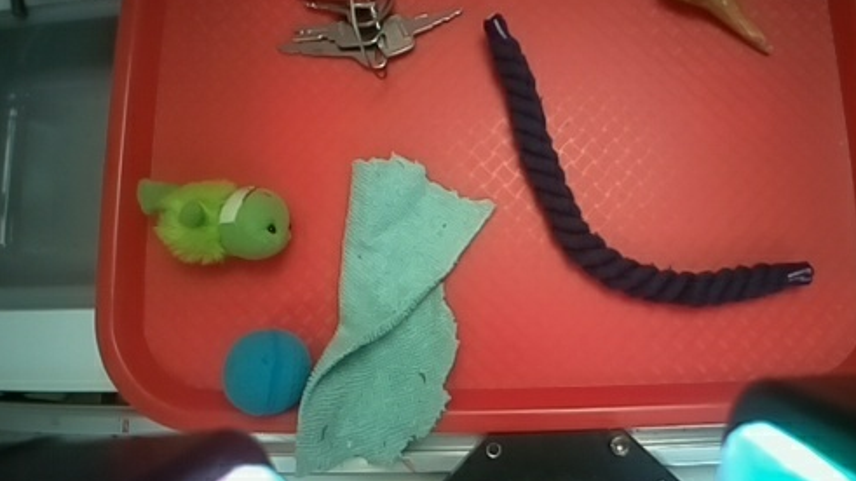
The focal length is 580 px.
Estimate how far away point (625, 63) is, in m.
0.299
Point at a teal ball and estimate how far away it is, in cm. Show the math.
Location: (265, 372)
Endpoints: (224, 372), (309, 372)
Apparent span = 309 - 224 = 85 px
Physical span ≈ 3.8 cm
Distance = focal length * physical span / apparent span = 580 * 3.8 / 85 = 25.9 cm
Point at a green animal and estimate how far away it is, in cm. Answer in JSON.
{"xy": [220, 223], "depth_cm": 25.9}
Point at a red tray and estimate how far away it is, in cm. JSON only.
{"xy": [715, 333], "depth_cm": 28.4}
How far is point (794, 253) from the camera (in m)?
0.289
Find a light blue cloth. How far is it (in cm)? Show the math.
Location: (396, 314)
Endpoints: (362, 458), (426, 171)
Apparent span = sqrt((426 - 362)^2 + (458 - 171)^2) = 294 px
Physical span ≈ 14.0 cm
Distance = focal length * physical span / apparent span = 580 * 14.0 / 294 = 27.6 cm
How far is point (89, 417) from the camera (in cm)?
28.3
